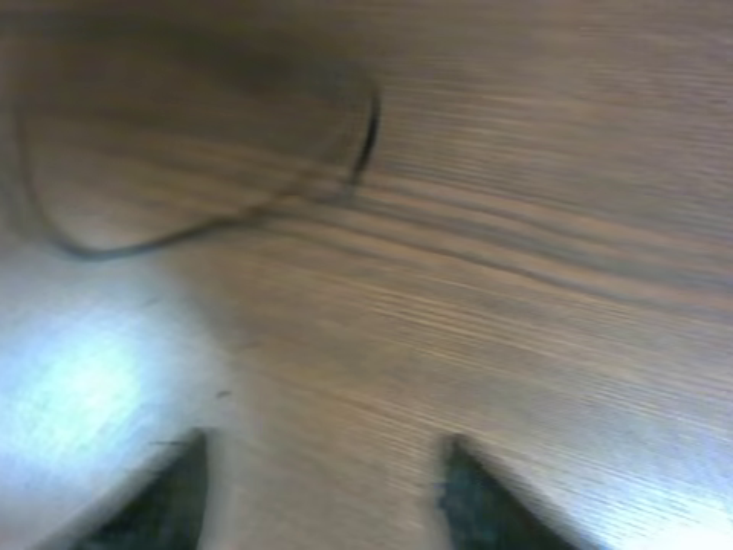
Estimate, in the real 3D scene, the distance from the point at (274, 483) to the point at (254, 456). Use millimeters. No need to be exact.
17
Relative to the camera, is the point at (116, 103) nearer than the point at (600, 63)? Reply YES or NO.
NO
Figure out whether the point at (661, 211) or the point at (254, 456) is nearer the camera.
point at (661, 211)
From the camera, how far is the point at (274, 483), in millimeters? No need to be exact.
243
